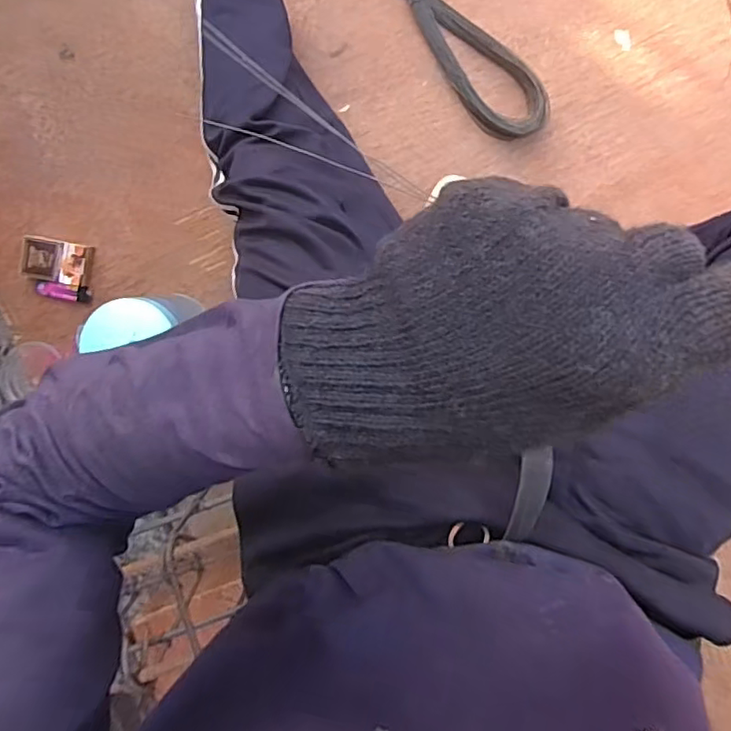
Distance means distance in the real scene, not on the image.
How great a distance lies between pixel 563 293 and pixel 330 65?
2.425ft

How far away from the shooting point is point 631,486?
19.28 inches

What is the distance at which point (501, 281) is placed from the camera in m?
0.17

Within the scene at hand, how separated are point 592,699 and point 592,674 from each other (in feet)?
0.05

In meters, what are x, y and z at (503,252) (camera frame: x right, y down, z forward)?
(0.040, -0.034, 0.175)

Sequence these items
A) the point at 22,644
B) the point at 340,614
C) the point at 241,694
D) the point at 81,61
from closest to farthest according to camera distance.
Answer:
the point at 22,644 → the point at 241,694 → the point at 340,614 → the point at 81,61

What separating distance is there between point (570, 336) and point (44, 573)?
230mm

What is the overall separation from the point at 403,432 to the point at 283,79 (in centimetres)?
60.2

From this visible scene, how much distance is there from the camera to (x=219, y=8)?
2.178ft

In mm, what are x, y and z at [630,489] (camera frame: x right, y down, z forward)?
(200, 86, 490)

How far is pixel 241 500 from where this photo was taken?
52.9 centimetres

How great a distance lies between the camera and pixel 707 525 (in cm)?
51.0

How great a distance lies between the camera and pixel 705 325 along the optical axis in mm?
167

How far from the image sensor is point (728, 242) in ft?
1.68

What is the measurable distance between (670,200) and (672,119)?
0.354 feet

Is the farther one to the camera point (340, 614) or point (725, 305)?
point (340, 614)

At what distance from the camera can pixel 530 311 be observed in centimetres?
16.8

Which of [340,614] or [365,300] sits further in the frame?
[340,614]

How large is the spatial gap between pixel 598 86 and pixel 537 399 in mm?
748

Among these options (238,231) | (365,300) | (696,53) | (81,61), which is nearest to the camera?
(365,300)

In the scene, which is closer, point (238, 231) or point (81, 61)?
point (238, 231)

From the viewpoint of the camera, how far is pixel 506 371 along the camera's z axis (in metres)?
0.17

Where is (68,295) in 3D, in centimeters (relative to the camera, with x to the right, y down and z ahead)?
(-44.5, -11.3, 90.0)
